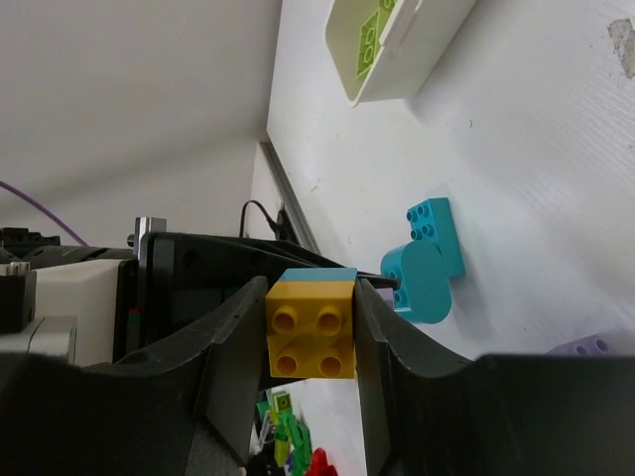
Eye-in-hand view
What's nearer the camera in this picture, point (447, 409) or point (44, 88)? Point (447, 409)
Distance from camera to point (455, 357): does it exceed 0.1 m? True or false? False
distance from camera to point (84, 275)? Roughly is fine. About 0.13 m
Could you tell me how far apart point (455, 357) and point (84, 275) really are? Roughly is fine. About 0.12 m
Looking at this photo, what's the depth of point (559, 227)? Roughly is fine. About 0.23 m
